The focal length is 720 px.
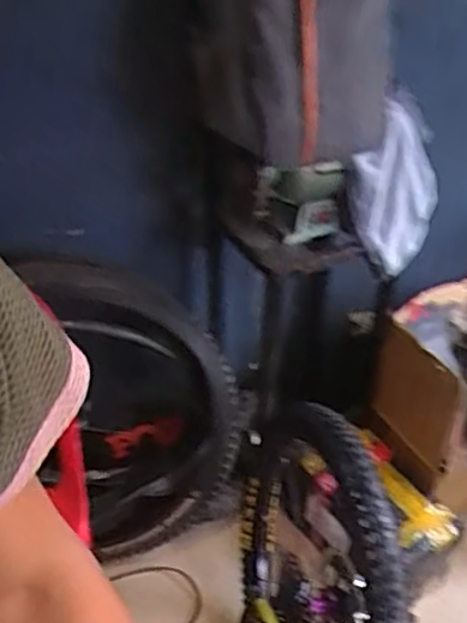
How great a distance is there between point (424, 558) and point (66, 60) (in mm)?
1140

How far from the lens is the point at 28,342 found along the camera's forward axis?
1.137ft

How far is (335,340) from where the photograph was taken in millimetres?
1754

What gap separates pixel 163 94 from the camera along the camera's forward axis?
1303 mm

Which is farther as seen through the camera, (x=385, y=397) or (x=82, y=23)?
(x=385, y=397)

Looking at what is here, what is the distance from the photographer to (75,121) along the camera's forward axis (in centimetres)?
153.4

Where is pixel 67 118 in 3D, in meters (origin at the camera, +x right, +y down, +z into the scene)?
(-0.305, -0.352, 1.541)

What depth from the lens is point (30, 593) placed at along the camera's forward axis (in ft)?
1.418

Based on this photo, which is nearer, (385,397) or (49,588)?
(49,588)

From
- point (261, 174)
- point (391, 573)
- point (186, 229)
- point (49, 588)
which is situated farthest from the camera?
point (186, 229)

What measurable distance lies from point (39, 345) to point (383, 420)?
4.389 feet

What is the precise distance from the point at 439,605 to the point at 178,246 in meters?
1.000

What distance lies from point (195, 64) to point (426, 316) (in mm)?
727

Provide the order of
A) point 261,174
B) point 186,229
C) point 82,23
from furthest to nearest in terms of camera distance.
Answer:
1. point 186,229
2. point 82,23
3. point 261,174

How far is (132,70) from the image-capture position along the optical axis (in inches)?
52.73

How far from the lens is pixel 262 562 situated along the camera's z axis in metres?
1.349

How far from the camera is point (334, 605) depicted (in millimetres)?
1132

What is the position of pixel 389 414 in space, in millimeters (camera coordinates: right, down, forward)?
(349, 230, 1578)

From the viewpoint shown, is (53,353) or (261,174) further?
(261,174)

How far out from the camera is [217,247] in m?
1.528

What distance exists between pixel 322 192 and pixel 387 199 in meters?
0.120

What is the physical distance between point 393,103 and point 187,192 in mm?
417

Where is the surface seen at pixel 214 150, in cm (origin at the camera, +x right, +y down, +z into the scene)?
(-2.4, -25.4, 128.3)
